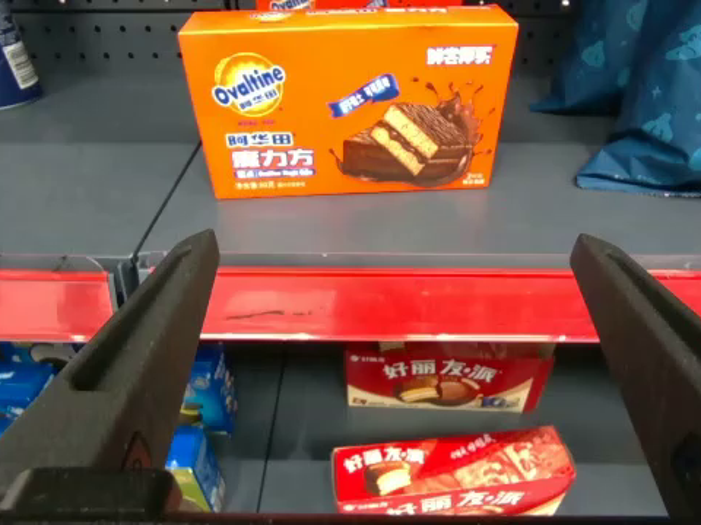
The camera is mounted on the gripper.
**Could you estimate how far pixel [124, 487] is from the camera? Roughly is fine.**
6 cm

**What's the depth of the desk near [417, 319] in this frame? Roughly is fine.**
This image doesn't seem to have a desk in it.

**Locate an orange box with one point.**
[343, 99]

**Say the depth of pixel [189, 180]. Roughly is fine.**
32 cm

